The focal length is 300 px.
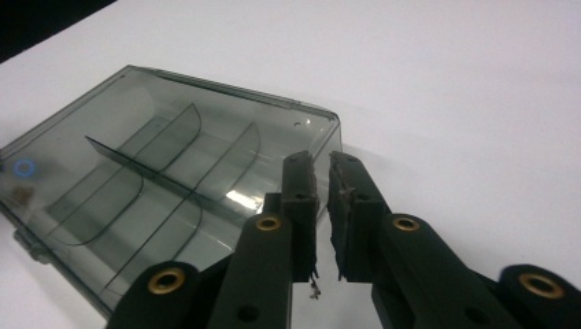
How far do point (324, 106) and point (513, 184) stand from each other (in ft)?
0.43

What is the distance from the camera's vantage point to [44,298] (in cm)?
16.8

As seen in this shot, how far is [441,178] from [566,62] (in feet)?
0.47

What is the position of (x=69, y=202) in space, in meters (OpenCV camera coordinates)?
(-0.158, 0.026, 0.212)

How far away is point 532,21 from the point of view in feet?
0.82

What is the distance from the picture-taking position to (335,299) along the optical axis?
0.14 metres

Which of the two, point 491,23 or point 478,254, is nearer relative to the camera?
point 478,254

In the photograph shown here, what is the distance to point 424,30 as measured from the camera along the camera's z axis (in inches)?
10.80

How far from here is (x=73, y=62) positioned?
388 mm

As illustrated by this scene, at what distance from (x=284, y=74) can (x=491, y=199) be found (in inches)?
7.41

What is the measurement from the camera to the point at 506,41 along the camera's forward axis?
0.24m

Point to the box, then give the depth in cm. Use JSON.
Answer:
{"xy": [137, 185], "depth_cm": 20.7}

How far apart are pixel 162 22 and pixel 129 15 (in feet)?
0.32

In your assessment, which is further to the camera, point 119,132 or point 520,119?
point 119,132

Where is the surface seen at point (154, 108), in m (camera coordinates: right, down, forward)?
(-0.117, -0.049, 0.258)

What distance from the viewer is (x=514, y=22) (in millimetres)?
255

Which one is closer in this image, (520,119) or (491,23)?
(520,119)

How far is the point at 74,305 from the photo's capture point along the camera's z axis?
0.16m
